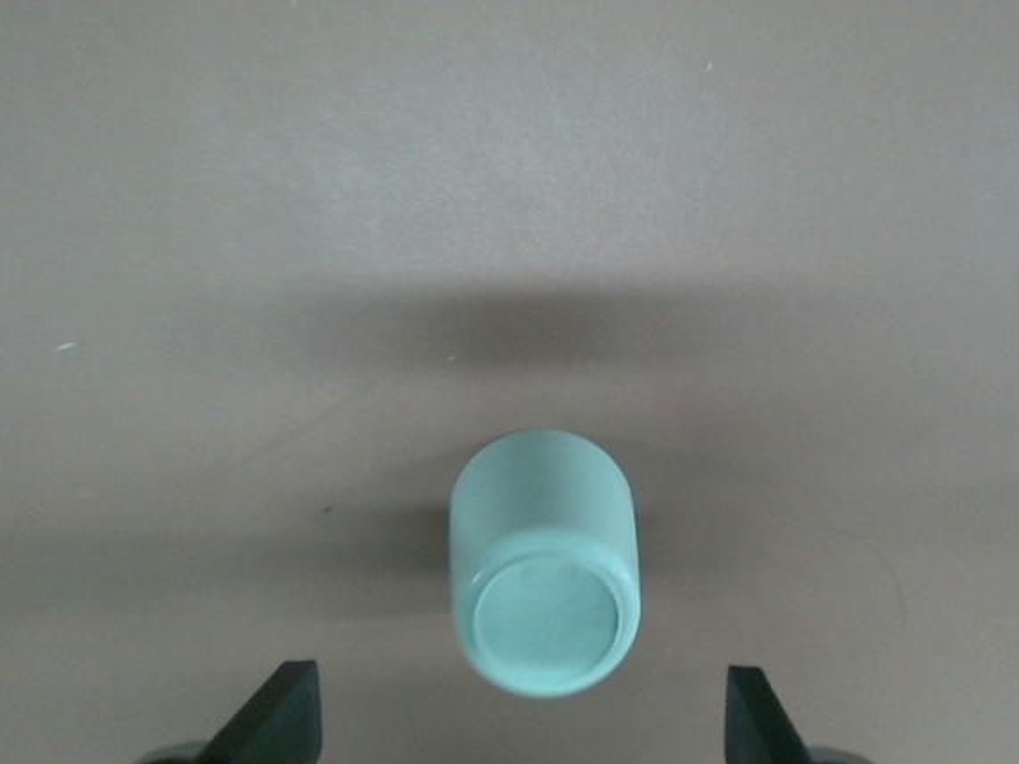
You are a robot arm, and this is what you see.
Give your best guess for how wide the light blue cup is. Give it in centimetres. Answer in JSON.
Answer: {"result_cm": 5.7}
